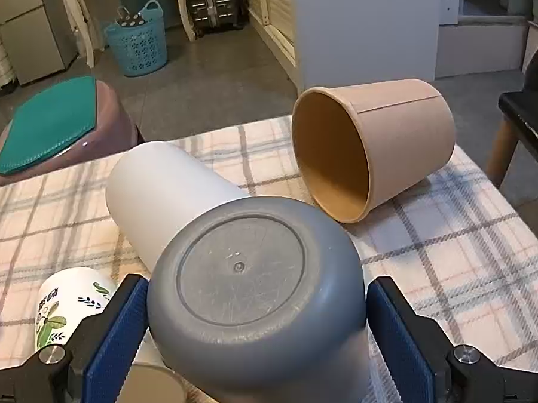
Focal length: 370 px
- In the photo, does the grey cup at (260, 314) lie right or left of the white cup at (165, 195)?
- Right.
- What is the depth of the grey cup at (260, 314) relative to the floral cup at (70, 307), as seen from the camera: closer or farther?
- Closer.
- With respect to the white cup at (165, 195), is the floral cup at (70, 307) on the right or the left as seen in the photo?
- Left.
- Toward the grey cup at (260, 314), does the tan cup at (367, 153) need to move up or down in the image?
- Down.
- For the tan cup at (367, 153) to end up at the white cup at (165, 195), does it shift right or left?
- Left.
